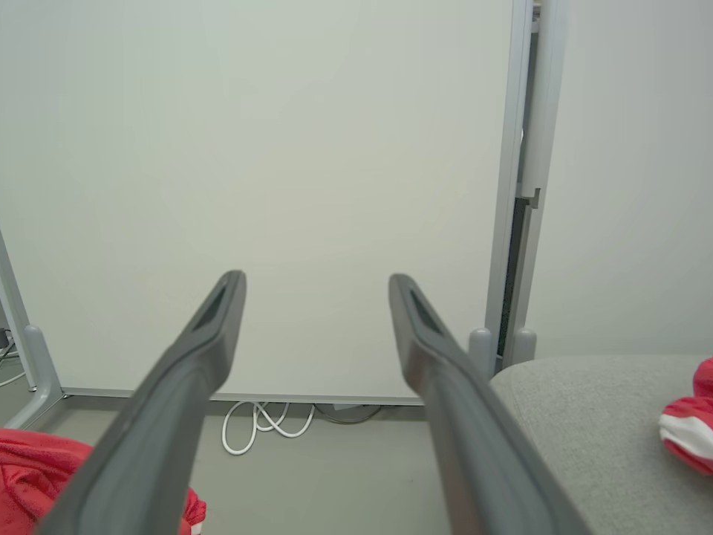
Comparing the spot at pixel x=416, y=218 with the spot at pixel x=215, y=426, the nearer to the camera is the spot at pixel x=416, y=218.
A string stretched from the spot at pixel x=416, y=218 to the spot at pixel x=620, y=325 would measure 43.4 centimeters.
From the camera's viewpoint, the closer of the spot at pixel x=54, y=364 and the spot at pixel x=691, y=134 is the spot at pixel x=691, y=134.
In the real scene, the spot at pixel x=691, y=134 and the spot at pixel x=215, y=426 are separated by 103.2 centimeters, point to point.
Relative to the camera, the spot at pixel x=223, y=137 sits at a depth of 60.2 centimeters.
From the lens, the spot at pixel x=620, y=325 is about 71.2 centimeters away.
In camera coordinates, the spot at pixel x=689, y=276 has a depth of 67.2 centimeters.
From the spot at pixel x=689, y=276 to the spot at pixel x=54, y=364 it is 130.8 centimeters.
